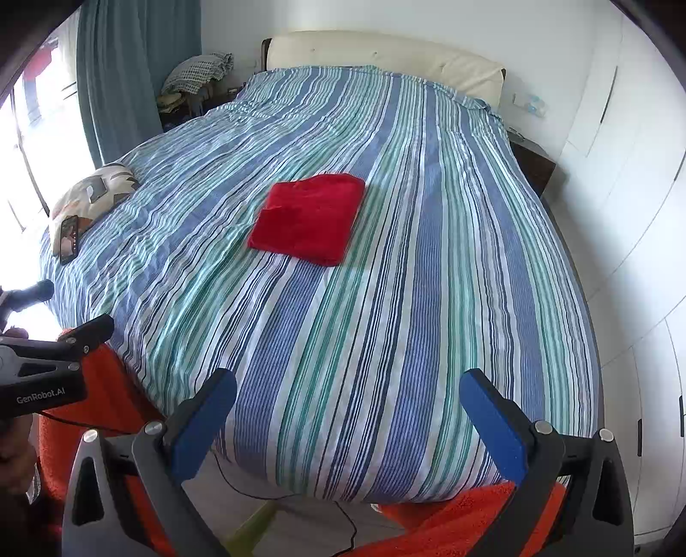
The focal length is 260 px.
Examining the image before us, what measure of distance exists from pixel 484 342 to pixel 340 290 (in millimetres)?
245

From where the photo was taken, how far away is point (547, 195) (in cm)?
149.2

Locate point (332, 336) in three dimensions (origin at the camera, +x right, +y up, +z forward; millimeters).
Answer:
(-19, -57, 364)

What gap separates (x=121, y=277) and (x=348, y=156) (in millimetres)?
685

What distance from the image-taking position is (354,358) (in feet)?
1.141

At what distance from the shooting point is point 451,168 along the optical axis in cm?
72.4

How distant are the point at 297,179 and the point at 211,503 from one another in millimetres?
936

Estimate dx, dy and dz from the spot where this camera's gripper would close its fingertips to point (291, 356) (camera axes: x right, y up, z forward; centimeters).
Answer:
(-7.4, -4.5, 21.2)

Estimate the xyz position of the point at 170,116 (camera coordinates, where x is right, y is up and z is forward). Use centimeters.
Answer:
(-138.9, 142.1, 137.7)

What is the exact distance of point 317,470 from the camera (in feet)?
0.954

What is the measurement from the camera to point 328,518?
52.8 centimetres

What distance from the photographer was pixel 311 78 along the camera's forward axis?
1.198 meters

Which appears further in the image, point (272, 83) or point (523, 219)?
point (272, 83)

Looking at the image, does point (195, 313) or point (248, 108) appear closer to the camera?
point (195, 313)

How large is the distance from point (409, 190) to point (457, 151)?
0.461m

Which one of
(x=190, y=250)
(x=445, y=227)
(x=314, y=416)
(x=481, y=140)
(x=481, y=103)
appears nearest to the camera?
(x=314, y=416)

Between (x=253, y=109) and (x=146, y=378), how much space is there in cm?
140.9

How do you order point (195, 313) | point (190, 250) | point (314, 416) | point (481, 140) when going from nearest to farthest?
1. point (314, 416)
2. point (195, 313)
3. point (190, 250)
4. point (481, 140)

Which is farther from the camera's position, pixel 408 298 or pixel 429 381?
pixel 408 298

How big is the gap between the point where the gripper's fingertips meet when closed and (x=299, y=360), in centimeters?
22.6

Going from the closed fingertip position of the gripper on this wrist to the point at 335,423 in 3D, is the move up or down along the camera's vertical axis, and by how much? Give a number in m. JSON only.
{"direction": "down", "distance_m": 0.123}

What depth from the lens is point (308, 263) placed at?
44.8cm

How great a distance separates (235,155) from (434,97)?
1142mm

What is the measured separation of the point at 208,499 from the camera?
0.513 metres

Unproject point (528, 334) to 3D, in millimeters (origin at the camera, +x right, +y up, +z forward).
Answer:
(319, -68, 380)

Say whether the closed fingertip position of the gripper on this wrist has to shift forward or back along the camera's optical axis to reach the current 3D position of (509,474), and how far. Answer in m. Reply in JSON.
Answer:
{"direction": "back", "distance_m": 0.068}

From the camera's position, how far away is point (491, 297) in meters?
0.427
